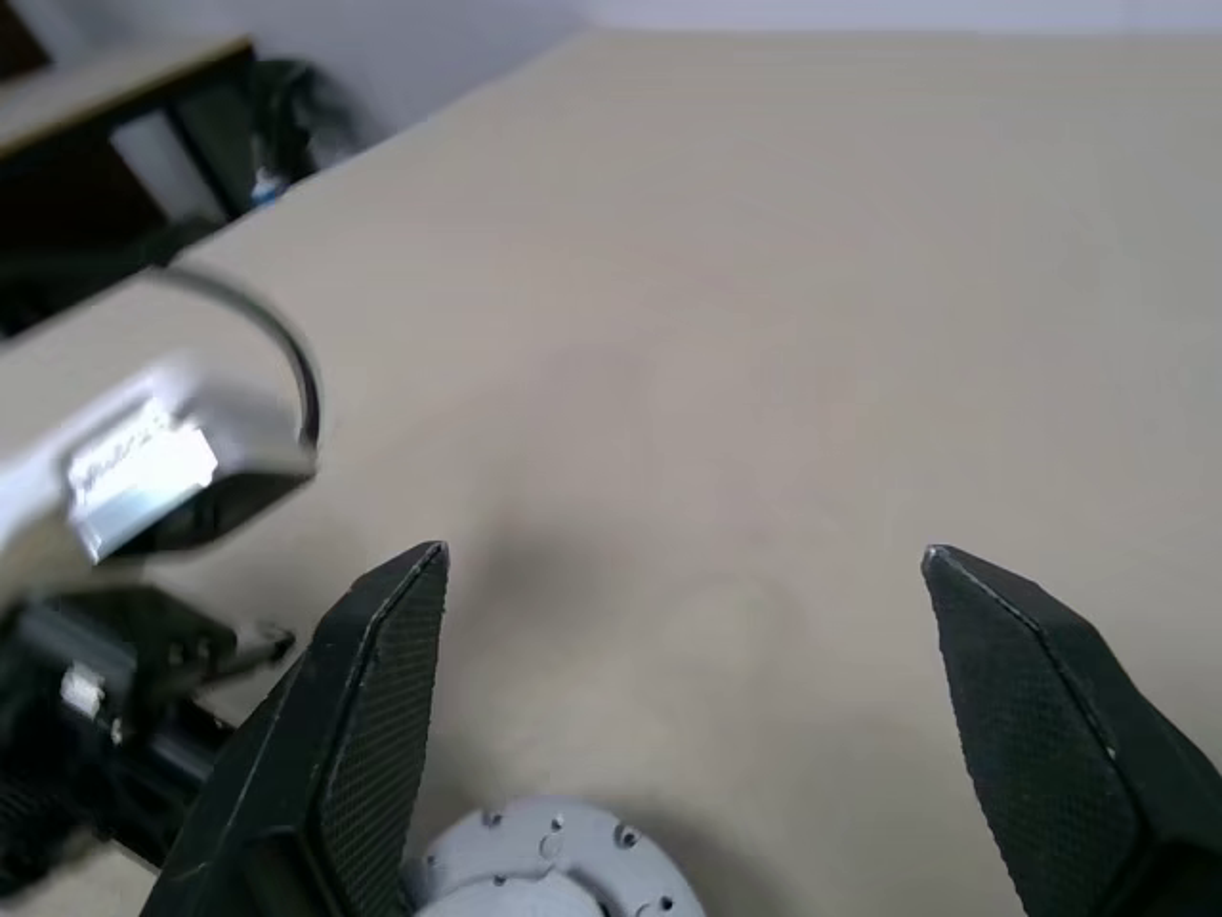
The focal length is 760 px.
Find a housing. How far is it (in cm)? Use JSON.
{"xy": [545, 870], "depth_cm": 16.2}
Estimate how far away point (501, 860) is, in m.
0.165
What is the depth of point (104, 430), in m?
0.160
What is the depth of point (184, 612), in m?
0.169
